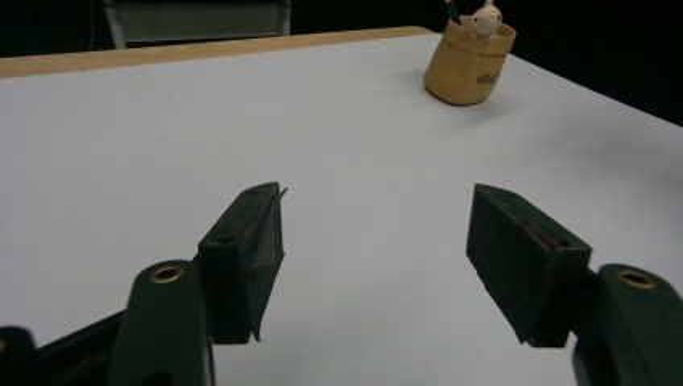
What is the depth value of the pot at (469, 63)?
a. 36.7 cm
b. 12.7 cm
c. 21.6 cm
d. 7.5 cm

a

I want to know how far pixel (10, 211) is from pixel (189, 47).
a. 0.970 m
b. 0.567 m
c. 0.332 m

c

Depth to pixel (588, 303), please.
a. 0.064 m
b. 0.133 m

a

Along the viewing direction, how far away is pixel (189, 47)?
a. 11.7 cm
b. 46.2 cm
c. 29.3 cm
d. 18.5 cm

b

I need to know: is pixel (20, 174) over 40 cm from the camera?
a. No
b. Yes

a

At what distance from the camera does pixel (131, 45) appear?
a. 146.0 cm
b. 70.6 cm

a

